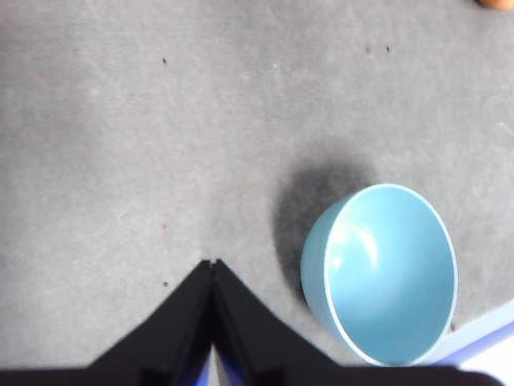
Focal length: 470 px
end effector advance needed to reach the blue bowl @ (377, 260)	8.8 in
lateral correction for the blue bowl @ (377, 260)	right
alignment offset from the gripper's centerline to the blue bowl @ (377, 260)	right by 5.1 in, down by 4.7 in
